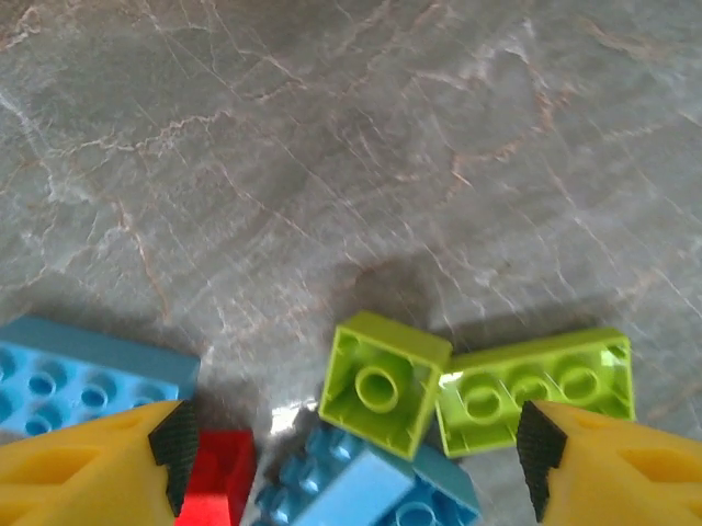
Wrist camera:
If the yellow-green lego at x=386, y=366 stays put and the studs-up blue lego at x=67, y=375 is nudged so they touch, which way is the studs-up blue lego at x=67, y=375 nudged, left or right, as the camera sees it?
Right

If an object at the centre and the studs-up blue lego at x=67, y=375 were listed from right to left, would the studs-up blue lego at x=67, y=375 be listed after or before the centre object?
After

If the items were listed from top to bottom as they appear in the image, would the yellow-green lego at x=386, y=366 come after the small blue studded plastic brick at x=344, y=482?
No

